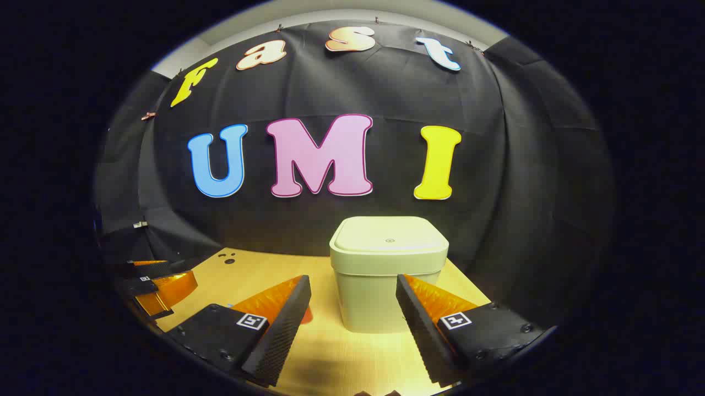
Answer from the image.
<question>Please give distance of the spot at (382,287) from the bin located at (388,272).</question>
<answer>0.037 m</answer>
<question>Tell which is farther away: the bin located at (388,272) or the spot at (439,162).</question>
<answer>the spot at (439,162)</answer>
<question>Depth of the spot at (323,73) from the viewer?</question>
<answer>0.435 m</answer>
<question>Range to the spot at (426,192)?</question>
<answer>0.589 m</answer>
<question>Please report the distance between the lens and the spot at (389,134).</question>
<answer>0.516 m</answer>
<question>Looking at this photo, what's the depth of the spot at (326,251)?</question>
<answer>0.702 m</answer>
